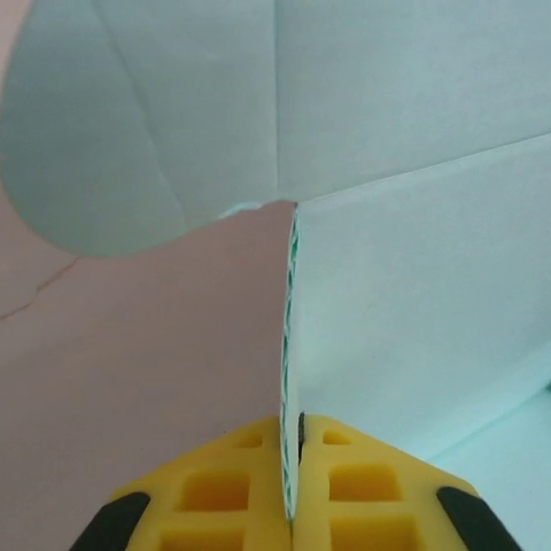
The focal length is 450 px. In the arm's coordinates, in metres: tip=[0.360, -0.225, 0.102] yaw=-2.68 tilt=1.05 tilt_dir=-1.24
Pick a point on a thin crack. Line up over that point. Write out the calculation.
Thin crack: pixel (62, 270)
Going straight down, the gripper lands at: (244, 499)
Gap right in the picture ≈ -0.084 m
Gap up in the picture ≈ 0.087 m
Picture right, in the arm's axes = (cos(yaw), sin(yaw)) = (cos(-2.68), sin(-2.68)) = (-0.895, -0.445)
Picture up, in the arm's axes = (-sin(yaw), cos(yaw)) = (0.445, -0.895)
Move = gap right × picture right + gap up × picture up = -0.084 × (-0.895, -0.445) + 0.087 × (0.445, -0.895) = (0.114, -0.040) m
New position = tip + move = (0.360, -0.225) + (0.114, -0.040) = (0.474, -0.265) m
Distance to move = √(0.114² + (-0.040)²) = 0.121 m
Lined up already (within 0.02 m)? 0.121 ≥ 0.02, so no
